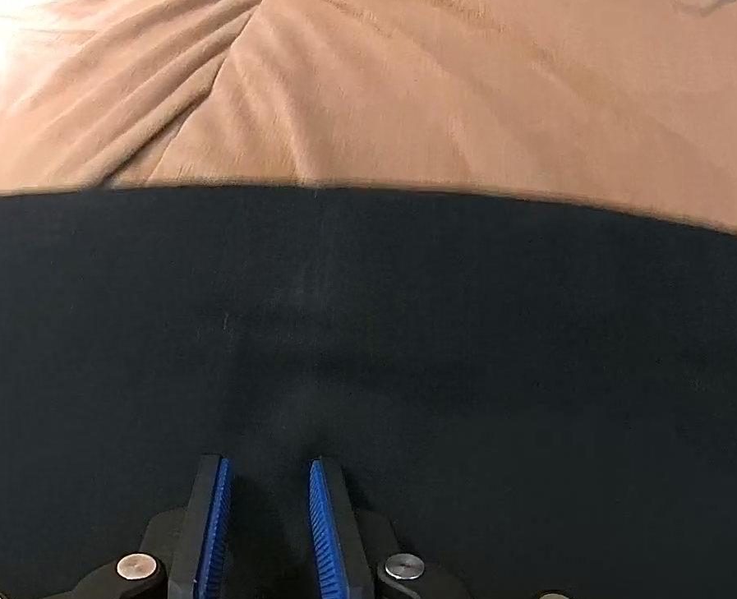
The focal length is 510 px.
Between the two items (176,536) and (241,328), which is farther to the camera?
(241,328)

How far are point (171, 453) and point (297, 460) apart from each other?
3.4 centimetres

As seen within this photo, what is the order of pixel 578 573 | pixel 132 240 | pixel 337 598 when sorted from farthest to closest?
1. pixel 132 240
2. pixel 578 573
3. pixel 337 598

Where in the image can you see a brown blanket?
(439,35)

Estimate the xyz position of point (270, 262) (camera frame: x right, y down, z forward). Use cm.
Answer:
(-2.9, -1.1, 14.9)

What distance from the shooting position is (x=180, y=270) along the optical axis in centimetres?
14.9

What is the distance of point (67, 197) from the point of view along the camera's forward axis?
0.542ft

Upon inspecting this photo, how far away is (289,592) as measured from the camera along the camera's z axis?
0.10 meters

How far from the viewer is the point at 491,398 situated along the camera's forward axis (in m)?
0.13

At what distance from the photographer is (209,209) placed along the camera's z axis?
0.519 feet

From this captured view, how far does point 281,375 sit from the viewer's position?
13.2 centimetres

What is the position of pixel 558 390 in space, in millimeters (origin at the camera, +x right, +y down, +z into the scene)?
(53, 24, 131)

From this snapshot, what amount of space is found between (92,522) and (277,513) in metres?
0.05

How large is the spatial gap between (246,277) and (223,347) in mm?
23

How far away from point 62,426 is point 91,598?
0.257 ft

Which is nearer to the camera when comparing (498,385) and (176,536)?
(176,536)

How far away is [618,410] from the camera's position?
130 mm

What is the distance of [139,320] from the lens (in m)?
0.14
